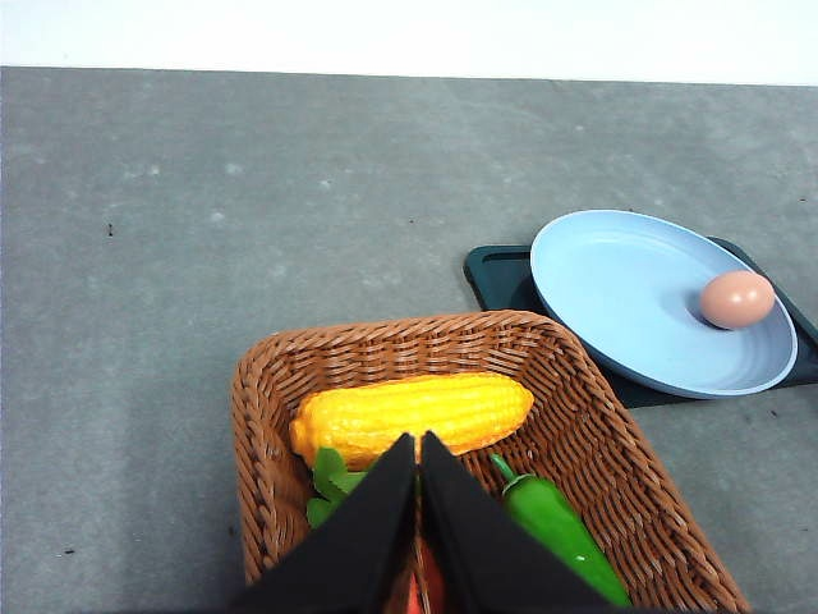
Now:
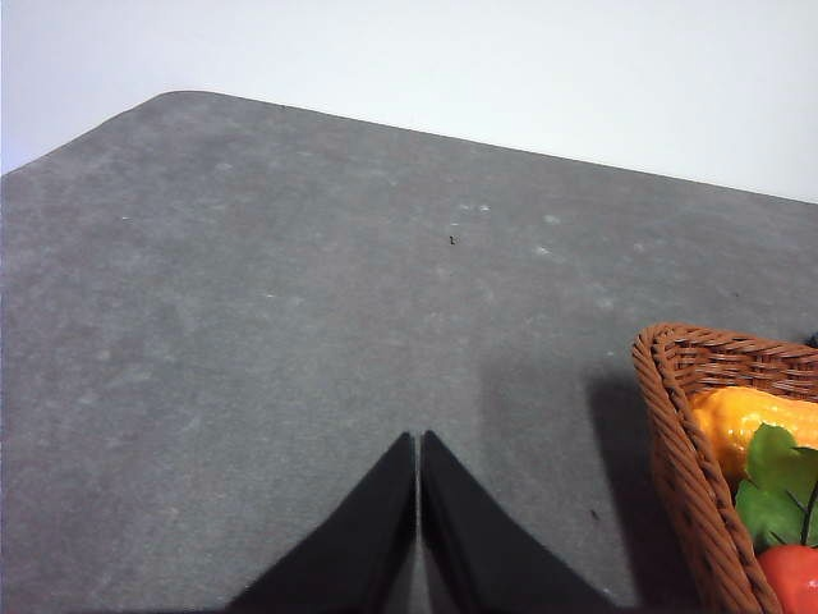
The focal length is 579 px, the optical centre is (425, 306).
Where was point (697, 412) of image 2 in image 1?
[295, 425]
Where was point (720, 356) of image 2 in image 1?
[330, 351]
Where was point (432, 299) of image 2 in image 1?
[79, 324]
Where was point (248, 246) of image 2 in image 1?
out of view
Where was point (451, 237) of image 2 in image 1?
[110, 225]
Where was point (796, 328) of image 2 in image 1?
[460, 246]
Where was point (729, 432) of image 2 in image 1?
[316, 443]
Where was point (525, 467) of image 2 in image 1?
[168, 503]
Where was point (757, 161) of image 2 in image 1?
[450, 46]
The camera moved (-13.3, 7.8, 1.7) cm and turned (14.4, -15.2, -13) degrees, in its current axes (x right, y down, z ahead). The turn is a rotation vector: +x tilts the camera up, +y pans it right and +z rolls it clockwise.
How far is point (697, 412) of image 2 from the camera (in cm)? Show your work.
Same point in image 1: (295, 425)
Lens distortion: small
Without the rotation = (295, 425) rotated by (-14.4, 15.2, 13) degrees = (404, 564)
Parallax in x = 404 - 697 = -293 px
Pixels from centre = 404 - 425 = -21 px
Depth = (focal length × move right - pixels from centre × move ahead) / parallax = (579 × (-13.3) - (-21) × 1.7) / (-293) = (-7700.7 - (-35.7)) / (-293) = -7665 / (-293) = 26.2 cm
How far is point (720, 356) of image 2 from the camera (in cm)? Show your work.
Same point in image 1: (330, 351)
Lens distortion: small
Without the rotation = (330, 351) rotated by (-14.4, 15.2, 13) degrees = (458, 496)
Parallax in x = 458 - 720 = -262 px
Pixels from centre = 458 - 425 = 33 px
Depth = (focal length × move right - pixels from centre × move ahead) / parallax = (579 × (-13.3) - 33 × 1.7) / (-262) = (-7700.7 - 56.1) / (-262) = -7756.8 / (-262) = 29.6 cm
